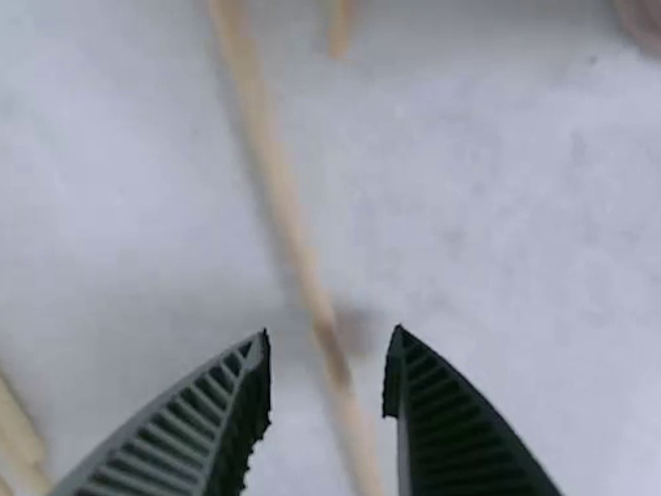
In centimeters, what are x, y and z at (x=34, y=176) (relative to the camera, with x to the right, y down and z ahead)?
(-6.9, -1.7, 13.6)

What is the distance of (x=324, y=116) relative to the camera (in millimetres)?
126

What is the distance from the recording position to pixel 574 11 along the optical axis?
0.386ft

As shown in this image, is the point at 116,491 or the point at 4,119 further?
the point at 4,119

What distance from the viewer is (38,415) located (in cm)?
15.9

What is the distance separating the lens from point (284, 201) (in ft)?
0.438

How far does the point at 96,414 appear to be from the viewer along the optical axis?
0.157 meters

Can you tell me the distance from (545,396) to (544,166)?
5.8 cm

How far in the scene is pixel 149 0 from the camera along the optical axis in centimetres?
11.9

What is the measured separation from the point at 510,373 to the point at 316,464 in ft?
0.187

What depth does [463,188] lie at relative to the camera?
0.131 metres

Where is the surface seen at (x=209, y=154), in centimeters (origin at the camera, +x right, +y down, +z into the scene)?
(-2.7, -2.1, 13.0)

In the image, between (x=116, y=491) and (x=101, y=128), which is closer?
(x=116, y=491)

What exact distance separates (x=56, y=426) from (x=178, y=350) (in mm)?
44

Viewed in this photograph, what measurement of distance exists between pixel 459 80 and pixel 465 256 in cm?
3.9

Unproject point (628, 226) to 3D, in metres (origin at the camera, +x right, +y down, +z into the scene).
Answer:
(0.065, -0.005, 0.132)

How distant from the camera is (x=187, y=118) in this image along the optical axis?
5.03 inches

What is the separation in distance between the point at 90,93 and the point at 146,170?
0.066 feet

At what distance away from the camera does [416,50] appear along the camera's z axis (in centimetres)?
12.2
